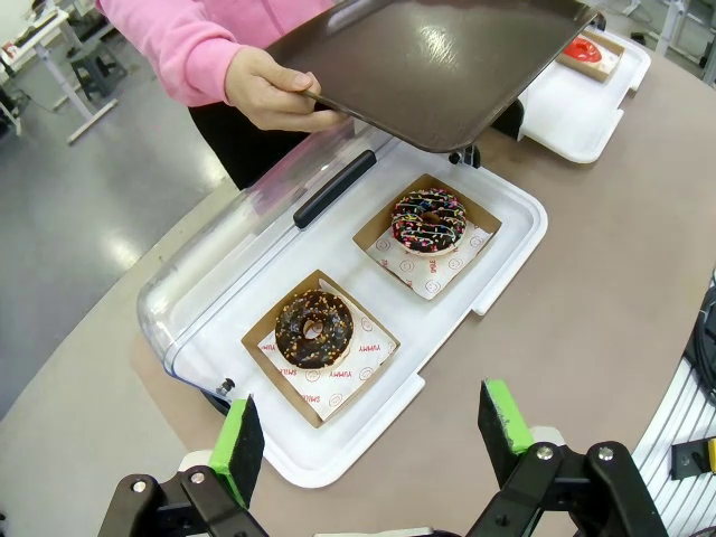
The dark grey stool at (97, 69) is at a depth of 96 in.
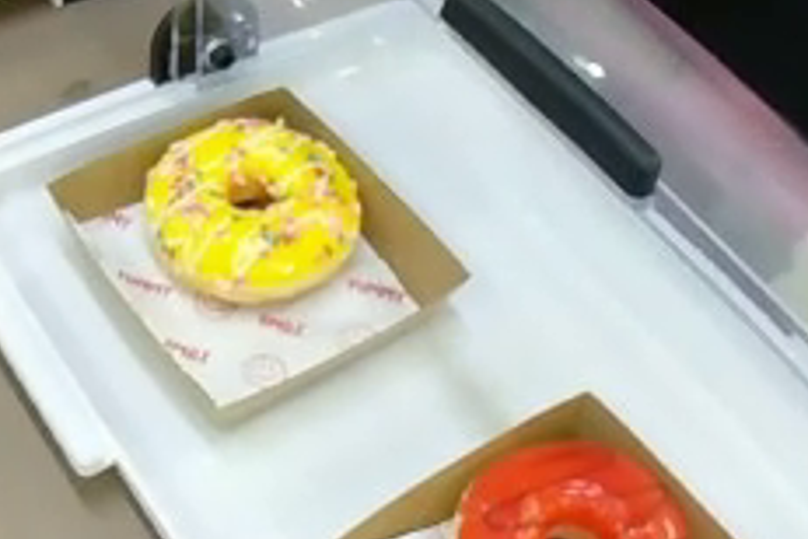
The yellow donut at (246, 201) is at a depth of 22 in.
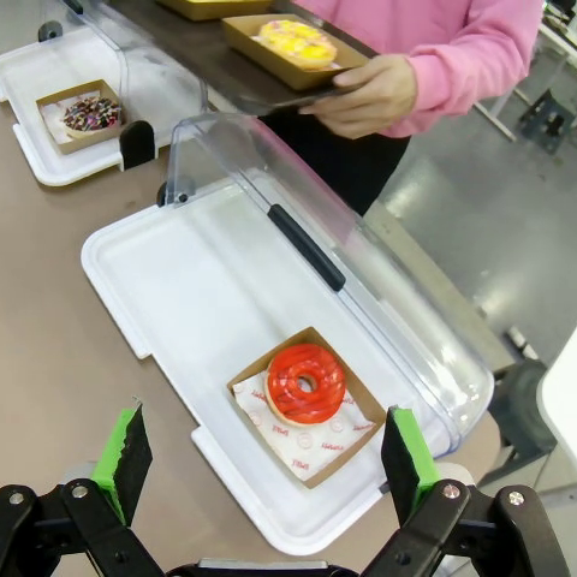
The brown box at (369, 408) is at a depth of 19 in.
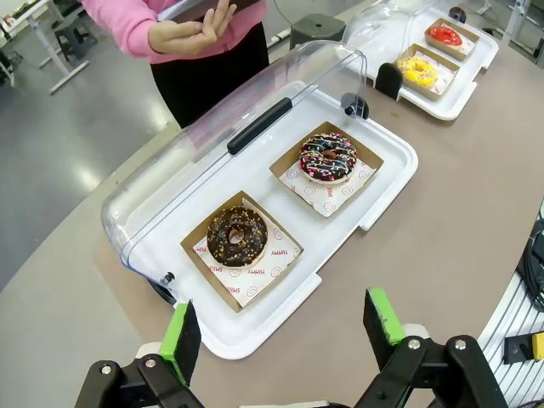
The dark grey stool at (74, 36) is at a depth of 93 in.
